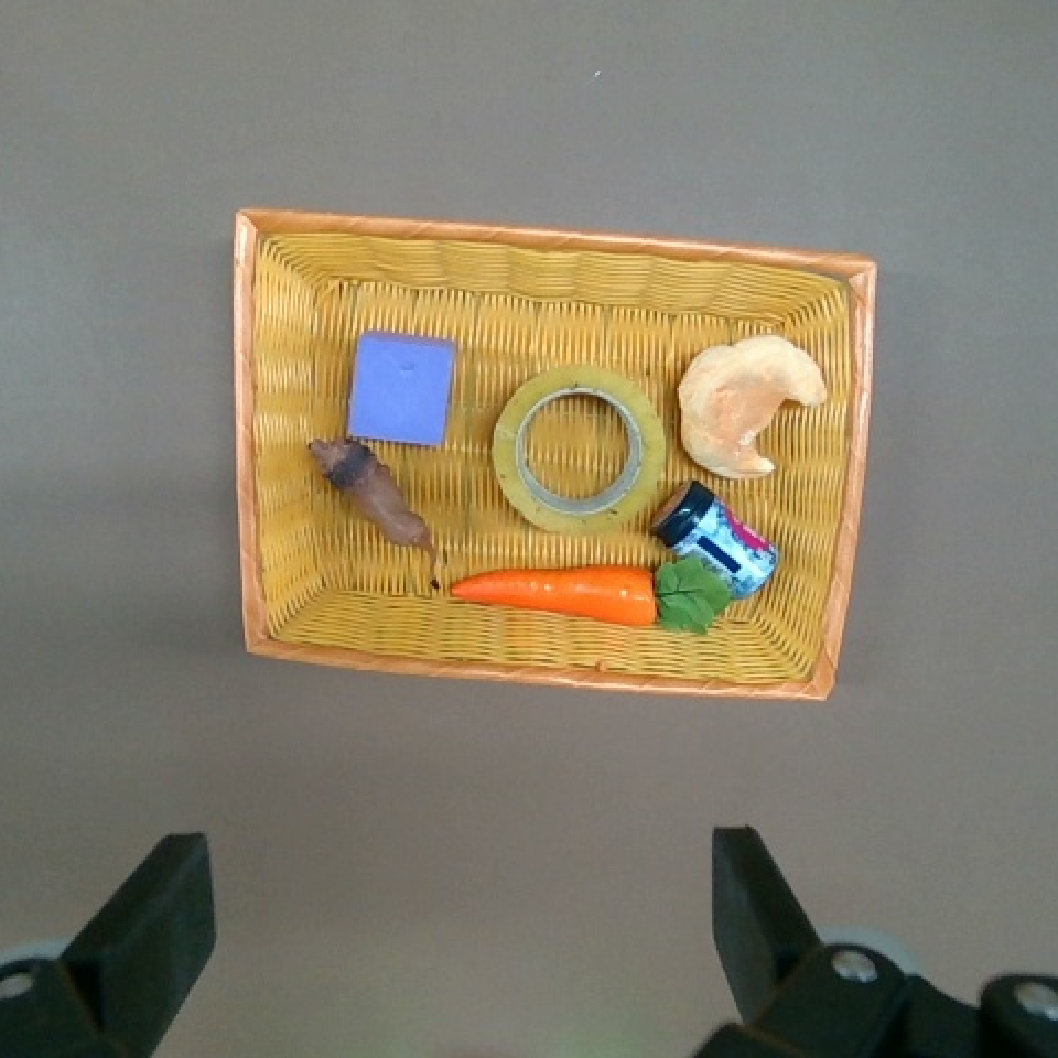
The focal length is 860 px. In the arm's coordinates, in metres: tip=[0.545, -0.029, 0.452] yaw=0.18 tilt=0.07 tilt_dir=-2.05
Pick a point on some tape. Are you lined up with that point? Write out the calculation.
Tape: at (631, 494)
Where the gripper would land: (525, 514)
Gap right in the image: about 0.073 m
Gap up in the image: about 0.011 m
Image right, in the arm's axes = (cos(yaw), sin(yaw)) = (cos(0.18), sin(0.18)) = (0.984, 0.179)
Image up, in the arm's axes = (-sin(yaw), cos(yaw)) = (-0.179, 0.984)
Move = gap right * image right + gap up * image up = 0.073 * (0.984, 0.179) + 0.011 * (-0.179, 0.984) = (0.070, 0.024) m
New position = tip + move = (0.545, -0.029) + (0.070, 0.024) = (0.615, -0.005) m
Length of the move = sqrt(0.070^2 + 0.024^2) = 0.074 m
Lined up (within 0.02 m)? 0.074 >= 0.02, so no
